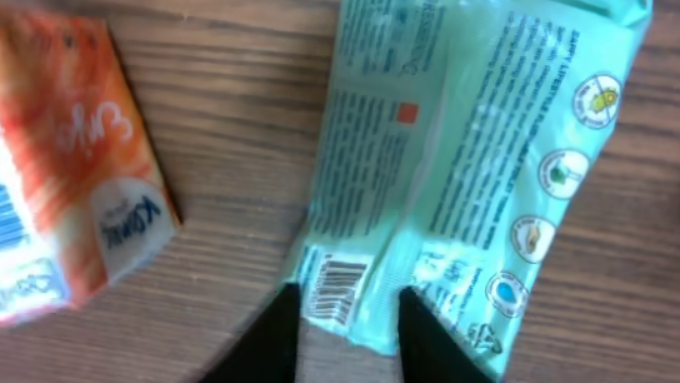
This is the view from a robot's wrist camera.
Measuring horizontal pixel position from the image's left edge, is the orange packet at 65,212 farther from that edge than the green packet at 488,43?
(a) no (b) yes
(a) no
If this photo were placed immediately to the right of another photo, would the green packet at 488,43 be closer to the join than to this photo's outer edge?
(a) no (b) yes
(a) no
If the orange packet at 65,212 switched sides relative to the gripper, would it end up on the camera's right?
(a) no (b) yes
(b) yes
